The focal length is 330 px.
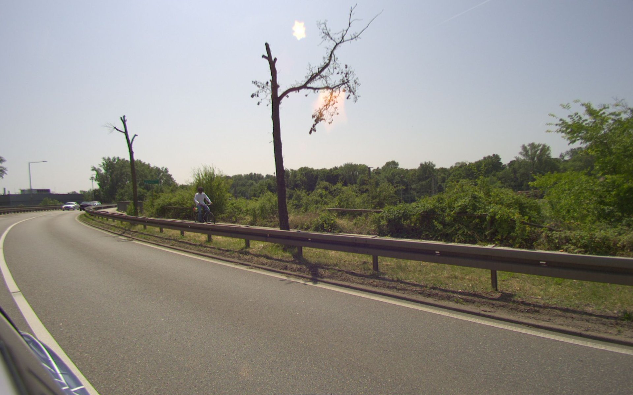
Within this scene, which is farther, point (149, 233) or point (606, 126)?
point (149, 233)

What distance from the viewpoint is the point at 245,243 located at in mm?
9993

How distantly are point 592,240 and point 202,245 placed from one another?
31.1 feet

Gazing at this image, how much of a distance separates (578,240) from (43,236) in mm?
19430

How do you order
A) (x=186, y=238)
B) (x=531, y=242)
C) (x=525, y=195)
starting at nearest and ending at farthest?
(x=531, y=242)
(x=525, y=195)
(x=186, y=238)

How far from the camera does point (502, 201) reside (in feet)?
28.2

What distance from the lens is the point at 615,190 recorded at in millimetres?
8420

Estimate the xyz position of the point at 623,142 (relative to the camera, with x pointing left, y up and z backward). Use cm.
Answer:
(-754, 127, -795)

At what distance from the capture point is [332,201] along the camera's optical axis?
45.8 feet

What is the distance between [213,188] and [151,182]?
8.47 m

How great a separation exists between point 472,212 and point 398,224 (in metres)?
2.10

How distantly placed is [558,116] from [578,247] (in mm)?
3942

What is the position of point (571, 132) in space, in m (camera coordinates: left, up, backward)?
(-6.75, 1.61, -8.56)

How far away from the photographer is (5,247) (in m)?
11.4

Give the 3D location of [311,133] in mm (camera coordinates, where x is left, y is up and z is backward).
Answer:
(2, 1795, -9679)

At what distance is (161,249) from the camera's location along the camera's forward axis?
1036 cm

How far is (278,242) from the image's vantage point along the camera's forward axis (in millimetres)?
7317

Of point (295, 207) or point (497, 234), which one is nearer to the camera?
point (497, 234)

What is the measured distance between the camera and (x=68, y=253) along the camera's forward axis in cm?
976

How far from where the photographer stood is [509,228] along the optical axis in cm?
798

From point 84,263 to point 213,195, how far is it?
33.3ft

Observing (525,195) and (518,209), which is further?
(525,195)

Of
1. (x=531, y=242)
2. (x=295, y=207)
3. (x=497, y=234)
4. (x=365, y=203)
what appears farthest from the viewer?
(x=295, y=207)
